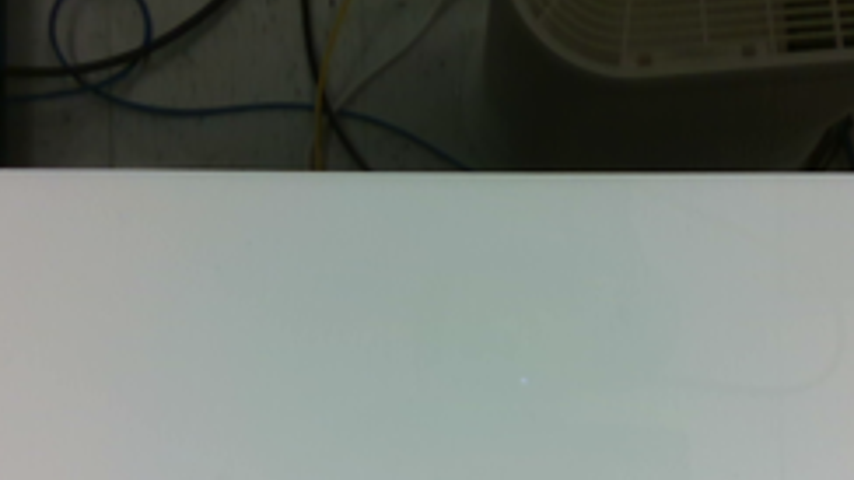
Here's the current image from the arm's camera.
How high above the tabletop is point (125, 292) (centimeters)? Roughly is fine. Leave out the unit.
0
